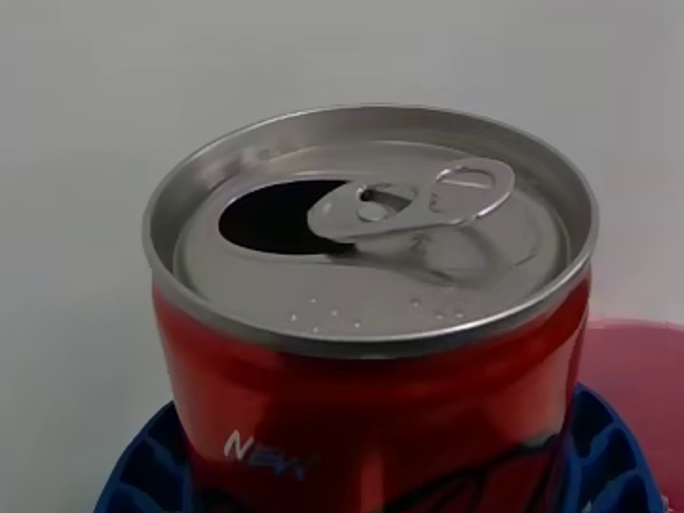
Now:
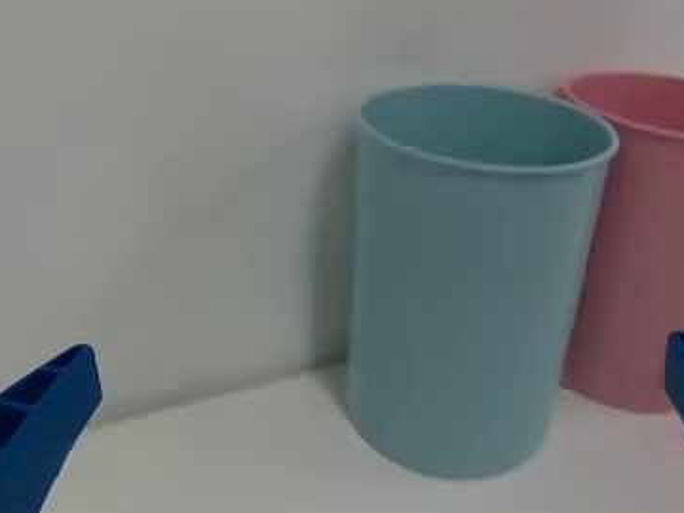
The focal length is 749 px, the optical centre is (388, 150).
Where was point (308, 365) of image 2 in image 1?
out of view
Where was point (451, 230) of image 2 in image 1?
out of view
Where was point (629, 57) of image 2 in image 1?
[629, 288]
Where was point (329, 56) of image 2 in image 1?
[100, 387]
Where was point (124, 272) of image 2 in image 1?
out of view
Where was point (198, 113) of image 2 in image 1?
out of view
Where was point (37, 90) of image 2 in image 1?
out of view
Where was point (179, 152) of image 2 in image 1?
out of view
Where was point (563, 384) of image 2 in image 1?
out of view
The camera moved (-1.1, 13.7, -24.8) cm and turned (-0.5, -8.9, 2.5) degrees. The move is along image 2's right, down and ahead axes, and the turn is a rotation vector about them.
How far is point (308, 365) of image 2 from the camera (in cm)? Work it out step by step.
Same point in image 1: out of view, so can't triangulate
Depth ≈ 57.9 cm
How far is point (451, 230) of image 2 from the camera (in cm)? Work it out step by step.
Same point in image 1: out of view, so can't triangulate
Depth ≈ 42.1 cm
